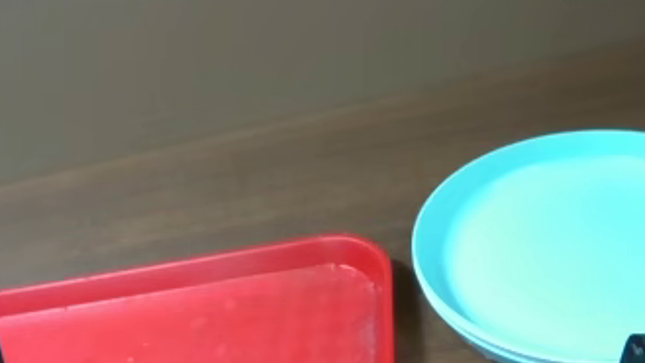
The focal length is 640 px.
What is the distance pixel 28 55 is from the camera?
0.615 meters

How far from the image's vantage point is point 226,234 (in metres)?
0.503

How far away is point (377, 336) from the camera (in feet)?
1.193

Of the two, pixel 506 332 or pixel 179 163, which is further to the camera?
pixel 179 163

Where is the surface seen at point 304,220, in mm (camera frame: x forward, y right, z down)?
(488, -14, 29)

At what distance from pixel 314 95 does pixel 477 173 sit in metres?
0.228

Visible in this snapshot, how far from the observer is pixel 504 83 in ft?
1.884

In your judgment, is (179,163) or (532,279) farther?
(179,163)

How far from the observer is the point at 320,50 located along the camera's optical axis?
58.6 centimetres

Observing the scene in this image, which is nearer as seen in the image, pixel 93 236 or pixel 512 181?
pixel 512 181

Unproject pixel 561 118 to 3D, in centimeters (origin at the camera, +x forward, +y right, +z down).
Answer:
(50.5, 19.0, -5.0)

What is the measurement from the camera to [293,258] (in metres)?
0.436

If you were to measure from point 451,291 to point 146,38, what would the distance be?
38.7 centimetres

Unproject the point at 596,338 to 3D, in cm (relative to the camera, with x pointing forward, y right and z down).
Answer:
(32.1, 13.5, 7.6)

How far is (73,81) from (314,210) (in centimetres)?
30.2

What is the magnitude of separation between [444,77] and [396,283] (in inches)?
10.14

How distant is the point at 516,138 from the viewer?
19.61 inches

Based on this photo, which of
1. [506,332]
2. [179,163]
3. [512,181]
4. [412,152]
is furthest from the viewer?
[179,163]

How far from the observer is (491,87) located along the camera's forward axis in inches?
22.68

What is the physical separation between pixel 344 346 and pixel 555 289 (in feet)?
0.395

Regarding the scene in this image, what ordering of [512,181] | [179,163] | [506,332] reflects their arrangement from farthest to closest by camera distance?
[179,163], [512,181], [506,332]

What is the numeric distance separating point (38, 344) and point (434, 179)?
1.004 ft

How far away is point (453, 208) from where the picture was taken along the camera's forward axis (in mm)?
415
